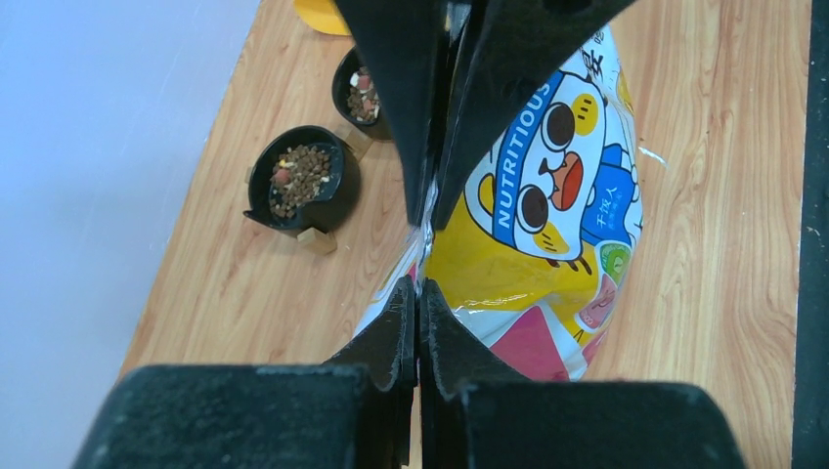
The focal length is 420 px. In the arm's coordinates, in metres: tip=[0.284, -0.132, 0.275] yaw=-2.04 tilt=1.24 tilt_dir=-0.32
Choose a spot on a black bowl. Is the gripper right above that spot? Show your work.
Black bowl: at (324, 214)
Spot straight below the gripper: (536, 344)
Error right in the image ≈ -0.206 m
Error up in the image ≈ 0.137 m
Image right, in the arm's axes = (cos(yaw), sin(yaw)) = (cos(-2.04), sin(-2.04)) = (-0.452, -0.892)
Image up, in the arm's axes = (-sin(yaw), cos(yaw)) = (0.892, -0.452)
Move = error right · image right + error up · image up = -0.206 · (-0.452, -0.892) + 0.137 · (0.892, -0.452) = (0.215, 0.122) m
Target = tip + move = (0.284, -0.132) + (0.215, 0.122) = (0.499, -0.010) m
Length of the move = √(0.215² + 0.122²) = 0.247 m
Lined up (within 0.02 m)? 0.247 ≥ 0.02, so no
